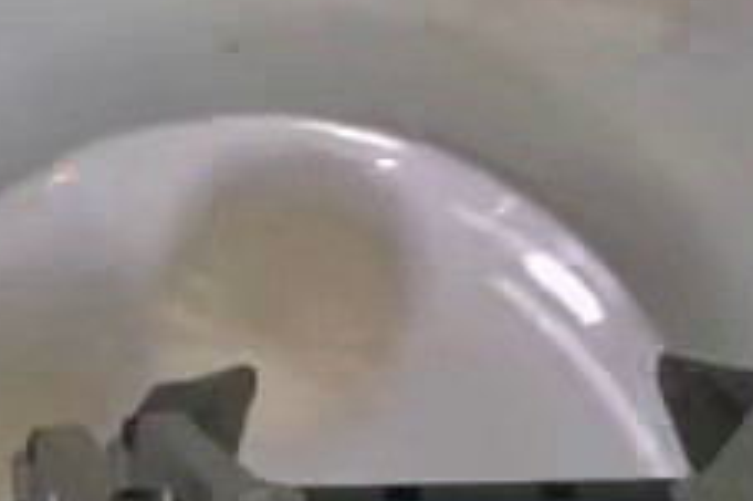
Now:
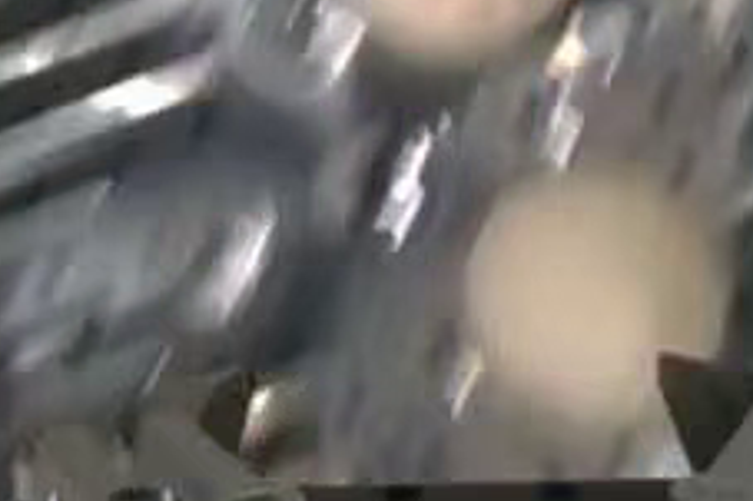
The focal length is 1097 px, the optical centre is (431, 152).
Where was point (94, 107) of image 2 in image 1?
out of view
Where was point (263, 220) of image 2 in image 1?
out of view
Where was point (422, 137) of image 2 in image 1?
out of view
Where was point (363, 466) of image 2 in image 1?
out of view
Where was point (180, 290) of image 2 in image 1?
out of view
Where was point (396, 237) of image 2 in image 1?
out of view
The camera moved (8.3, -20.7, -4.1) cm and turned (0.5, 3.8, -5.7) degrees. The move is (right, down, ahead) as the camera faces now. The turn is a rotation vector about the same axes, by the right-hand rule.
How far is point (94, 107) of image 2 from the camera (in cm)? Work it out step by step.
Match in image 1: out of view, so can't triangulate
Depth by eye ≈ 31.2 cm
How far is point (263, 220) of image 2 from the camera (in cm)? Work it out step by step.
Match in image 1: out of view, so can't triangulate
Depth by eye ≈ 31.4 cm
